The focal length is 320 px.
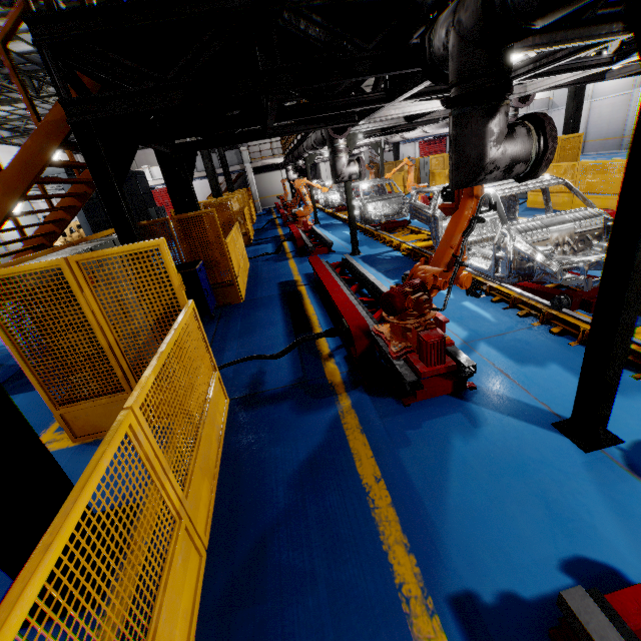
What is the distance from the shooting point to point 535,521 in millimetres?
2402

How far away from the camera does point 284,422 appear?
382cm

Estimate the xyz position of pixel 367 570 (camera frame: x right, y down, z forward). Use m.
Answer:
(0.33, 1.79, 2.30)

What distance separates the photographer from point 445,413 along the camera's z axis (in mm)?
3529

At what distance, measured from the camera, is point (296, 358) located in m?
5.11

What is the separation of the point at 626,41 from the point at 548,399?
8.83m

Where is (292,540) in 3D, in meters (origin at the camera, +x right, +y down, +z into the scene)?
(-0.22, 1.76, 2.57)

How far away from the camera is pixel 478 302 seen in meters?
5.79

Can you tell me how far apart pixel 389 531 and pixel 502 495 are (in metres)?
0.98

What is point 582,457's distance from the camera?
2799 mm

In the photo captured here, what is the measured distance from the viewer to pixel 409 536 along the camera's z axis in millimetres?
2453

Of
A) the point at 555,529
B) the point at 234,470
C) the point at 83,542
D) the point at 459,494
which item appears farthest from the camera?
the point at 234,470

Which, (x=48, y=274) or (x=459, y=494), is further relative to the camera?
(x=48, y=274)

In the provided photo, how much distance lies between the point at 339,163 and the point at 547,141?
5972 millimetres

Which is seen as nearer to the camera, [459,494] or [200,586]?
[200,586]

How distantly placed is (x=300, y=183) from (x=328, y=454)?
13012 mm

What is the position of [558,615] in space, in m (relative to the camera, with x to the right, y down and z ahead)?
(1.42, 1.77, 1.92)

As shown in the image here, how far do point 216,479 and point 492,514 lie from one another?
97.7 inches

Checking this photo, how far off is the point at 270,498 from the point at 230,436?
1.05 meters

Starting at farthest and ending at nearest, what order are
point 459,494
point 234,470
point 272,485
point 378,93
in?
point 378,93
point 234,470
point 272,485
point 459,494

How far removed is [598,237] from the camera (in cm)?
511

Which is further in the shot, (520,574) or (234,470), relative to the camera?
(234,470)

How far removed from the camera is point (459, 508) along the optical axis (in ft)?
8.46
